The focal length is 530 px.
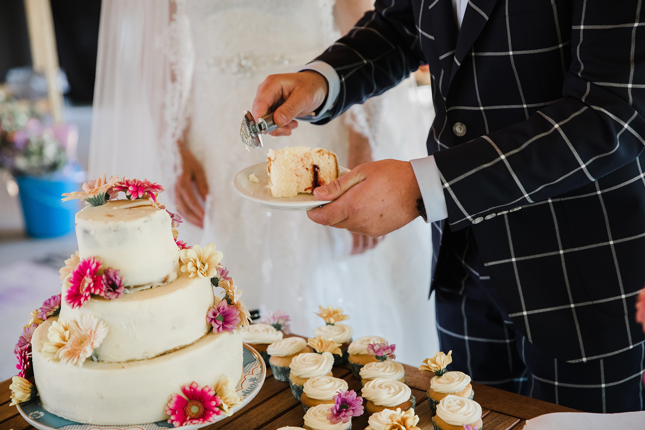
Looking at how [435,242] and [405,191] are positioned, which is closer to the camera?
[405,191]

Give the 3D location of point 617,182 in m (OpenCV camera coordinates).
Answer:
(0.61, -0.07, 1.09)

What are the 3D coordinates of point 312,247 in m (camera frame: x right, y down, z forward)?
(-0.04, 0.13, 2.04)

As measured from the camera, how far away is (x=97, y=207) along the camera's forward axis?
93cm

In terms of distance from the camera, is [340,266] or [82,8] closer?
[340,266]

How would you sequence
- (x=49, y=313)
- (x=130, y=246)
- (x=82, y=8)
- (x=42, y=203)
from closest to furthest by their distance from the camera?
1. (x=130, y=246)
2. (x=49, y=313)
3. (x=42, y=203)
4. (x=82, y=8)

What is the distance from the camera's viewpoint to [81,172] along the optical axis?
14.7ft

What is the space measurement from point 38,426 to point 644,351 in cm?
122

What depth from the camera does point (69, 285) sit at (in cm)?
86

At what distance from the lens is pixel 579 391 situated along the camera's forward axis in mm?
1179

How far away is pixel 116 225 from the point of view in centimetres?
85

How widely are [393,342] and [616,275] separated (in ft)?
3.86

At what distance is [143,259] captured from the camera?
0.88 metres

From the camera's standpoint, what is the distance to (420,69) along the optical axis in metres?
1.88

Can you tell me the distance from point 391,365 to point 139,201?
24.6 inches

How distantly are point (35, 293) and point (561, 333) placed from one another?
3.49 m

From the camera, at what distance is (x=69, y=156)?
4605 mm

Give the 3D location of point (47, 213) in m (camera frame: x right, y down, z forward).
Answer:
(-2.29, -0.01, 4.38)

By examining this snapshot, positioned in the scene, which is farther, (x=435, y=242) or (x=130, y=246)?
(x=435, y=242)

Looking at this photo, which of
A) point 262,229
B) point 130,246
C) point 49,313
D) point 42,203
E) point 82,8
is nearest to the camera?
point 130,246

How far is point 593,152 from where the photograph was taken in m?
0.94

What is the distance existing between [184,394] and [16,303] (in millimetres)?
3161

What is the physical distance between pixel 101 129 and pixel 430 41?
1.48 metres
